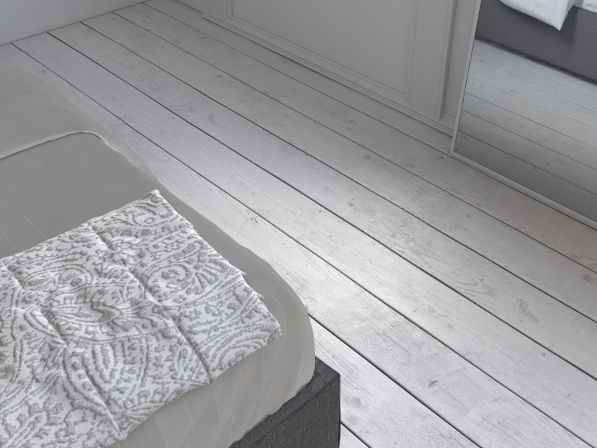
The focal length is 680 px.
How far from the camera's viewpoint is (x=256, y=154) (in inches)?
94.7

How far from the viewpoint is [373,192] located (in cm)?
222

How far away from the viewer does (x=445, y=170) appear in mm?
2300

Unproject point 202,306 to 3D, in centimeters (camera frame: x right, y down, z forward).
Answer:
(-14, 12, 105)

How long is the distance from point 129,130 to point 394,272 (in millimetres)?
1193

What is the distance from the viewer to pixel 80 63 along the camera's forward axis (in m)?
2.98

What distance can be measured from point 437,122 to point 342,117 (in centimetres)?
36

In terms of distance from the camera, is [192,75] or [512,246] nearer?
[512,246]

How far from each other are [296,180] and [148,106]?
2.54 ft

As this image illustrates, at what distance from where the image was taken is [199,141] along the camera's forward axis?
2.48 m

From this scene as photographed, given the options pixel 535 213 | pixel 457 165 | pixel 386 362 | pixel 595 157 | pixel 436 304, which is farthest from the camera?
pixel 457 165

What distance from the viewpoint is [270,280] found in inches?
46.0

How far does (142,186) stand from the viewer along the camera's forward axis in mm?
1378

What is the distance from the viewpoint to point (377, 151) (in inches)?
94.6

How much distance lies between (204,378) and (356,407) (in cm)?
67

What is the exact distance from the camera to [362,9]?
8.42 ft

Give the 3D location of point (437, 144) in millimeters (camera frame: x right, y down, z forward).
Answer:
(499, -285, 2429)

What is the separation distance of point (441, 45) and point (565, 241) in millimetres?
802

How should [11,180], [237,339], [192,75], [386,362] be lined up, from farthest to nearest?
[192,75] → [386,362] → [11,180] → [237,339]

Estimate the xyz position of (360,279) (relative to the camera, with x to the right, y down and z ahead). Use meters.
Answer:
(0.17, 0.15, 1.91)

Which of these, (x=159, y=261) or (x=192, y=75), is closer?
(x=159, y=261)

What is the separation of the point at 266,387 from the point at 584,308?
1057mm

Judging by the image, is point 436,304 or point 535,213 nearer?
point 436,304
